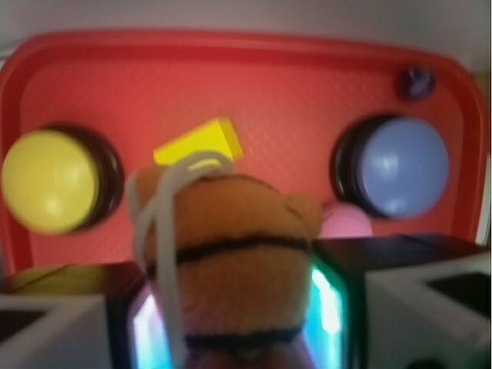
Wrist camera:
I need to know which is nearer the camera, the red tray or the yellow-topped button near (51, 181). yellow-topped button
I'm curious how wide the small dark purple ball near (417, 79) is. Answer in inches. 0.9
